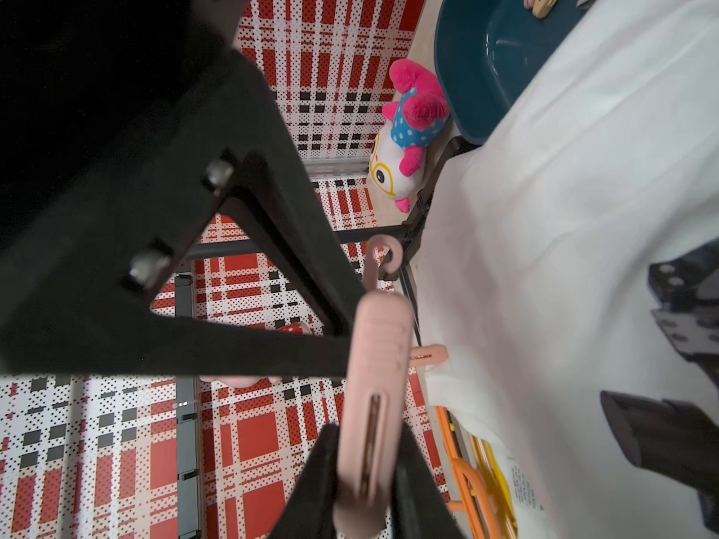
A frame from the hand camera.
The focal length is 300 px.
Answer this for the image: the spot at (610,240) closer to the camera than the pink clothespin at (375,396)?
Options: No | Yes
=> No
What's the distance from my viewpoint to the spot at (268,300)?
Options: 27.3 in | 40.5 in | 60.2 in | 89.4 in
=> 27.3 in
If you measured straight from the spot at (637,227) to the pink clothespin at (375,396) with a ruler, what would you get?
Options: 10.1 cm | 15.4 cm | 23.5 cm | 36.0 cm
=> 10.1 cm
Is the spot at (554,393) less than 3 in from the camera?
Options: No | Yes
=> No
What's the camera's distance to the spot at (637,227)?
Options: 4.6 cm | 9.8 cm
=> 9.8 cm
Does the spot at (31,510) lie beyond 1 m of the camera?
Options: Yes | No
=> No
